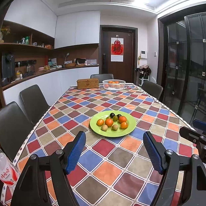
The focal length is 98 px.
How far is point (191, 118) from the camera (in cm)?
120.1
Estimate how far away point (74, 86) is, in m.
1.21
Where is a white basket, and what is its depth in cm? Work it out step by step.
Location: (113, 84)
Edge pixels: (102, 83), (124, 85)
Size in pixels = √((124 − 102)² + (85 − 83)²) = 22 px
Physical size ≈ 23.8 cm
Depth = focal length × physical size / size in pixels = 98 × 23.8 / 22 = 106.0 cm
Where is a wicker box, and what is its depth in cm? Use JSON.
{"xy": [88, 84], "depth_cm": 107.1}
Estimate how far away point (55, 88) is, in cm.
161.7
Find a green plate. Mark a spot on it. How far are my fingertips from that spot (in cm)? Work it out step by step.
Where the fingertips would meet: at (114, 132), depth ≈ 13.1 cm
Green plate: at (128, 128), depth ≈ 42.7 cm
Ahead = object depth − fingertip depth = 42.7 − 13.1 = 29.6 cm
Right of the fingertips ≈ 6.2 cm
Down from the fingertips ≈ 6.0 cm
Straight-line distance = √(ahead² + right² + down²) = √(29.6² + 6.2² + 6.0²) = 30.8 cm
